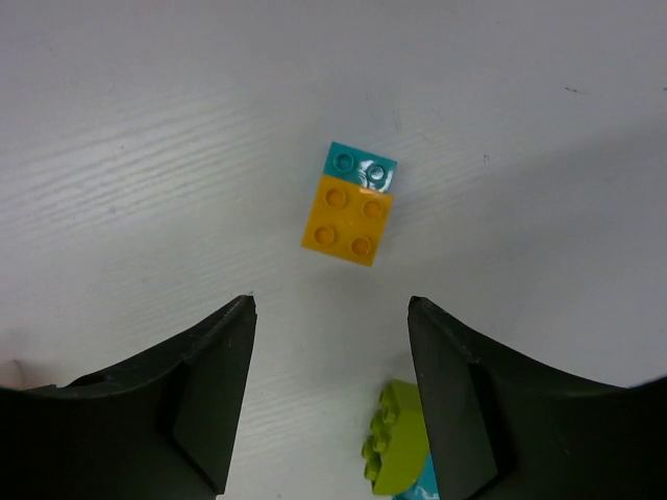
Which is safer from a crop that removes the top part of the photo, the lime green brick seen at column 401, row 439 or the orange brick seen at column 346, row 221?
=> The lime green brick
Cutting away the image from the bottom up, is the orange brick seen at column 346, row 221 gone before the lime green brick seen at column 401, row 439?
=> No
